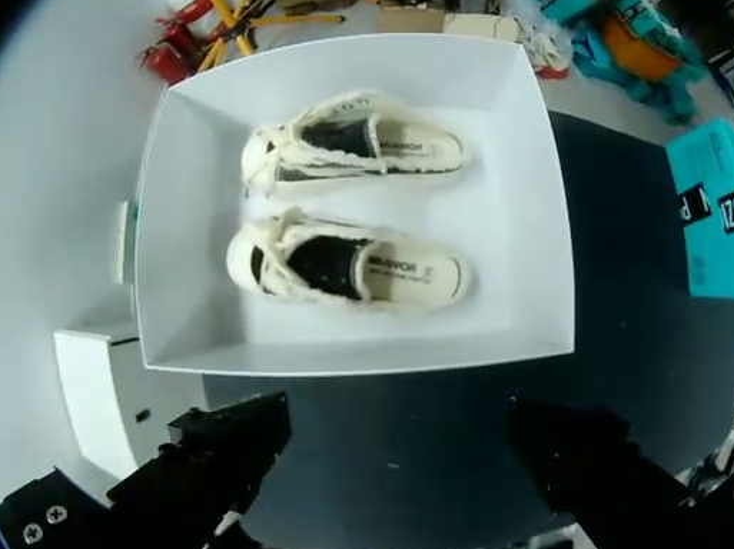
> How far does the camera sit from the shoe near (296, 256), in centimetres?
Roughly 28.3 centimetres.
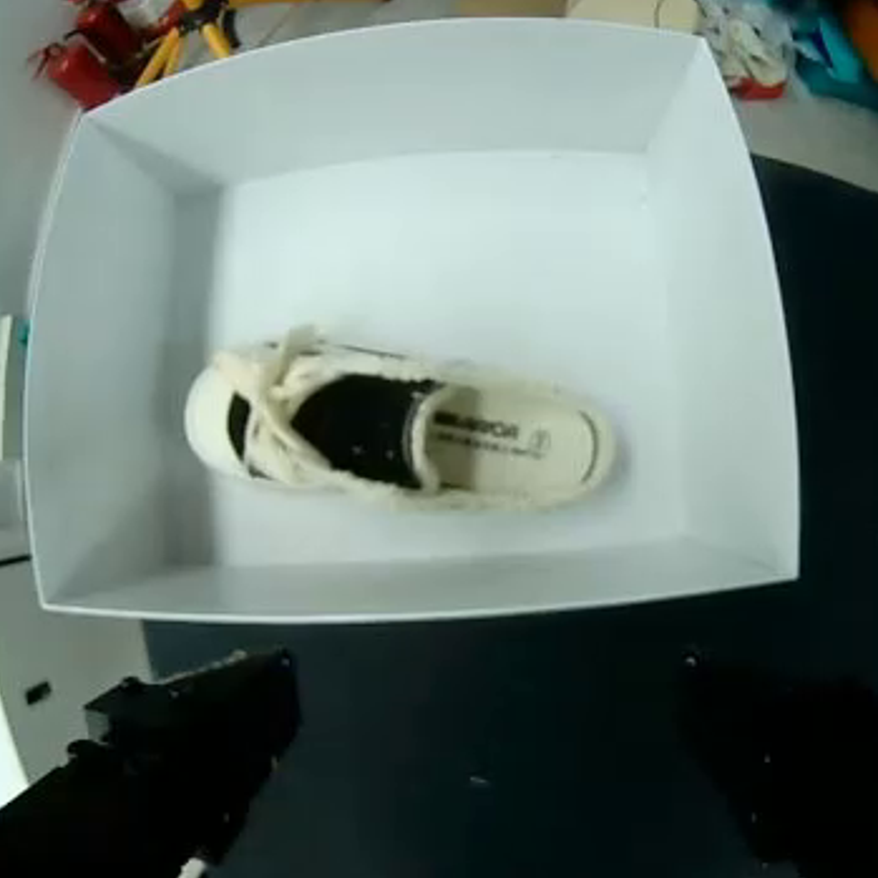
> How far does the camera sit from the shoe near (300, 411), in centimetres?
Roughly 27.6 centimetres.
